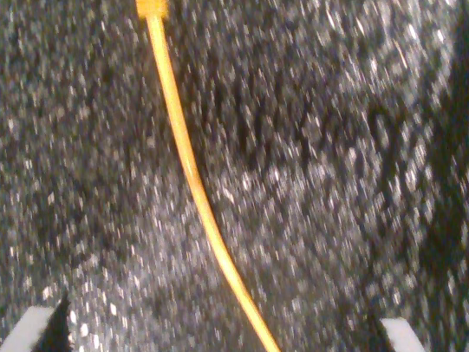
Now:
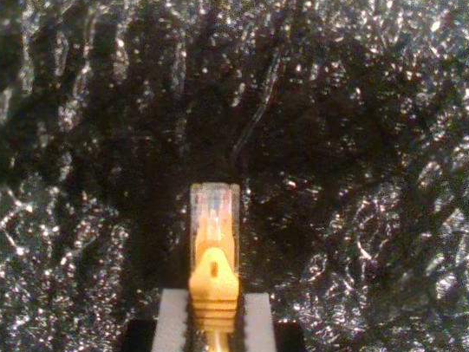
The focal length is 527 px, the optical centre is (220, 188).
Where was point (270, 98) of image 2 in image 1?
out of view
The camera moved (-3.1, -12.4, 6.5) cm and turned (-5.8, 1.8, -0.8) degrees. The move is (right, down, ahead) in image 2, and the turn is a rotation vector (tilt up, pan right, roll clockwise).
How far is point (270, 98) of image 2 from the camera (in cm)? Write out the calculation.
Same point in image 1: out of view, so can't triangulate
Depth by eye ≈ 12.1 cm
